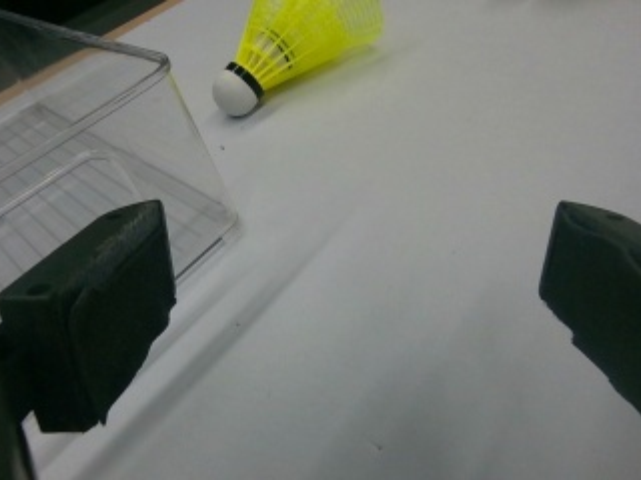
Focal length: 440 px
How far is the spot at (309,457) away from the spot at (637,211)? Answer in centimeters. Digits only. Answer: 14.7
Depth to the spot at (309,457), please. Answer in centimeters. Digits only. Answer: 12.7
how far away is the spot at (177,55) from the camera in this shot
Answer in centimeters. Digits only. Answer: 35.5
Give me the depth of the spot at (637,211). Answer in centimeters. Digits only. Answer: 16.0
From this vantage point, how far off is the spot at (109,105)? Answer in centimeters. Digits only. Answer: 13.1
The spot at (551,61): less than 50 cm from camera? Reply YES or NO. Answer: YES.
